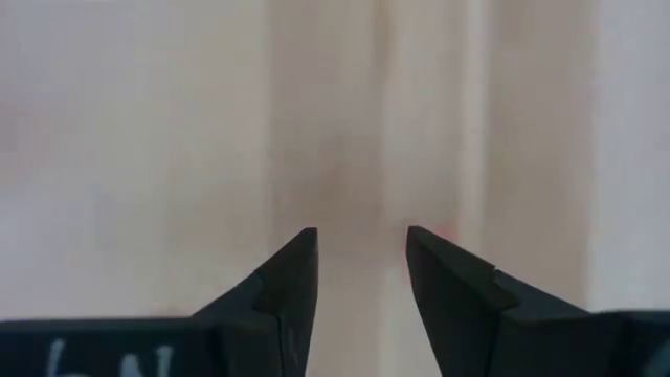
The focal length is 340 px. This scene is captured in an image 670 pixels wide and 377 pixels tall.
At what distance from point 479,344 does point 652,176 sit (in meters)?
0.14

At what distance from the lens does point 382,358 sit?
0.15 m

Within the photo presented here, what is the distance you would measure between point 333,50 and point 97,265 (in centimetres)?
14.2

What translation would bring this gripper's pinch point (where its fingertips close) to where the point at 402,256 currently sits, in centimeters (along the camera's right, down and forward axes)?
(2.0, 1.1, 4.2)

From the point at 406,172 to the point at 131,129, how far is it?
122mm

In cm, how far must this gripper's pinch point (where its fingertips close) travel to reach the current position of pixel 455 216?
5.9

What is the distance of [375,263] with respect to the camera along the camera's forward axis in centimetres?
15.1

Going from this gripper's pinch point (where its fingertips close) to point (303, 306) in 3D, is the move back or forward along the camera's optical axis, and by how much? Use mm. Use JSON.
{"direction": "back", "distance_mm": 29}

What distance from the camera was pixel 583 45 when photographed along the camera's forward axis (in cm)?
14.5

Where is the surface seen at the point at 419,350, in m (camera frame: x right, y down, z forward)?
(0.038, 0.073, 0.153)

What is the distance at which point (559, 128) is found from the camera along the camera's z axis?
0.482ft

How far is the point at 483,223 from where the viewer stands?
15.0 cm

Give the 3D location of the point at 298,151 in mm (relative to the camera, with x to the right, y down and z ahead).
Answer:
(-15, -16, 149)

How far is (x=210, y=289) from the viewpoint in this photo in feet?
0.50

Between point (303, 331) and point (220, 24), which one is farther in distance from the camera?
point (220, 24)

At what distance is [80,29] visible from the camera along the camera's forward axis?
14.7 centimetres

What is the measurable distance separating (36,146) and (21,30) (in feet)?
0.16

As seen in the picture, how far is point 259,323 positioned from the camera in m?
0.06

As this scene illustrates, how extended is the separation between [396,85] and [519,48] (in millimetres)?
55

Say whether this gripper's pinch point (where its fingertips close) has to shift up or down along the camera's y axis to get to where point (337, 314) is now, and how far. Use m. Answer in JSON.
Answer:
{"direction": "down", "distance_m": 0.038}

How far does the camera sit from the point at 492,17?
0.14 m

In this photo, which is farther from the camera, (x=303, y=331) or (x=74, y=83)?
(x=74, y=83)

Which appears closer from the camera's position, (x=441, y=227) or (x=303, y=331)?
(x=303, y=331)

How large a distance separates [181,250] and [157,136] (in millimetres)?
52

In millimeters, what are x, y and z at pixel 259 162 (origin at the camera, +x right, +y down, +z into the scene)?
(-33, -12, 149)
